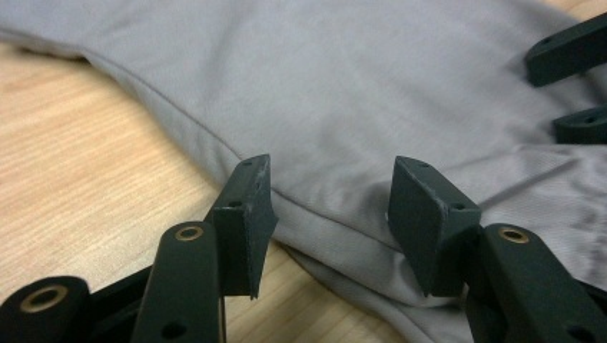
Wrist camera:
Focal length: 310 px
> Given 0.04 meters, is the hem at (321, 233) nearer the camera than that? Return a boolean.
false
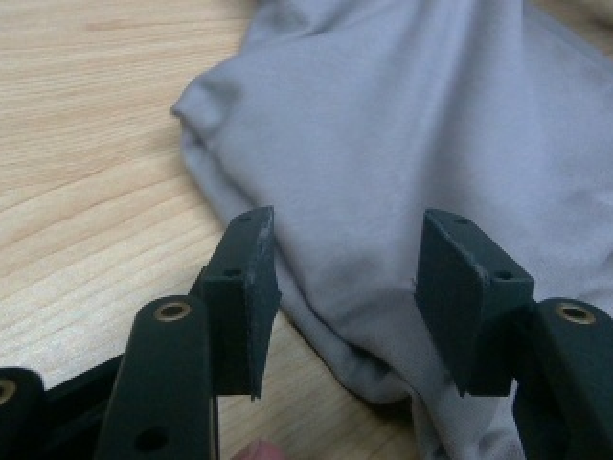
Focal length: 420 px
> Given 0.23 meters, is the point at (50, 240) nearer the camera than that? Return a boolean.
true
